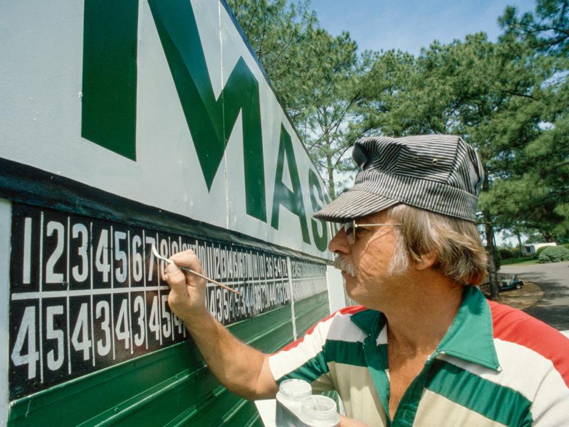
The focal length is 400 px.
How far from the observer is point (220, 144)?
1.83 meters

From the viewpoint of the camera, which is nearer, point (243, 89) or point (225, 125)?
point (225, 125)

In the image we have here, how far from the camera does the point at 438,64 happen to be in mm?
15374

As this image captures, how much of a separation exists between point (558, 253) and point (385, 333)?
43846 millimetres

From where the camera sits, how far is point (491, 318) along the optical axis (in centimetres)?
142

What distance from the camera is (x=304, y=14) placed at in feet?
28.1

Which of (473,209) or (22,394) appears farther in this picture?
(473,209)

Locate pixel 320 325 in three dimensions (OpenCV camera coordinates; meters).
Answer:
(0.17, 0.51, 1.83)

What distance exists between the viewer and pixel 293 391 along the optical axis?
1219 millimetres

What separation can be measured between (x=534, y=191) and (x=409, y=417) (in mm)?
11048

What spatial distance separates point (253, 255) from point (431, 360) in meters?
1.06

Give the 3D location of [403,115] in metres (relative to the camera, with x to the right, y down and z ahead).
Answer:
(4.20, -3.46, 14.05)

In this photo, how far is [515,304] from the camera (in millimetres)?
17485

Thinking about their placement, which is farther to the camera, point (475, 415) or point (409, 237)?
point (409, 237)

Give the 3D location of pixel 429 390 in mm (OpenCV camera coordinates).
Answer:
(482, 590, 1333)

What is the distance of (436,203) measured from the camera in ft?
4.80

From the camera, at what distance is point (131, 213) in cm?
112

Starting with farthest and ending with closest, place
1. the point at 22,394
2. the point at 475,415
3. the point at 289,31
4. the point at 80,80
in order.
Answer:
the point at 289,31 → the point at 475,415 → the point at 80,80 → the point at 22,394

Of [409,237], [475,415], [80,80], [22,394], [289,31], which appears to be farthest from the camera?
[289,31]

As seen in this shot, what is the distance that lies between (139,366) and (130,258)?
306 mm

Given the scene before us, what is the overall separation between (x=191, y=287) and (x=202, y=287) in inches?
1.8

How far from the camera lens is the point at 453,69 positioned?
14654 millimetres

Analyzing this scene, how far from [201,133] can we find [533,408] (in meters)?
1.48
